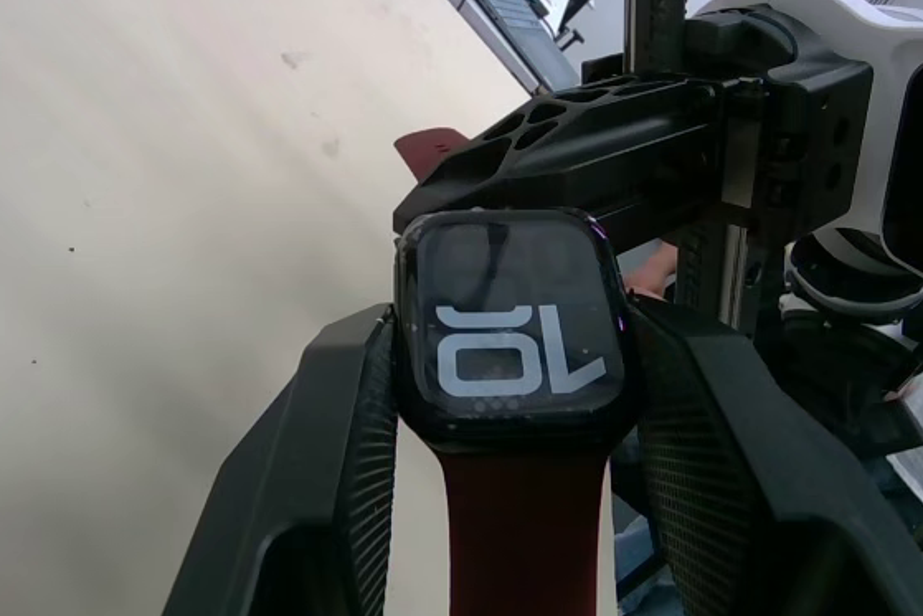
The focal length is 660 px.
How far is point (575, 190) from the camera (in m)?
0.110
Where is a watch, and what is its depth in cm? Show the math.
Location: (517, 357)
Edge pixels: (416, 431), (626, 431)
Span in the image = 626 - 416 = 210 px
Actual span ≈ 2.7 cm
Distance = focal length * actual span / span in the image = 660 * 2.7 / 210 = 8.5 cm
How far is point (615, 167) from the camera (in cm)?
11.4
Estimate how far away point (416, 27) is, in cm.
51.9
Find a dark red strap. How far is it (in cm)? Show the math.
Location: (524, 512)
Edge pixels: (451, 554), (596, 554)
Span in the image = 596 - 451 = 145 px
Actual span ≈ 2.0 cm
Distance = focal length * actual span / span in the image = 660 * 2.0 / 145 = 9.1 cm
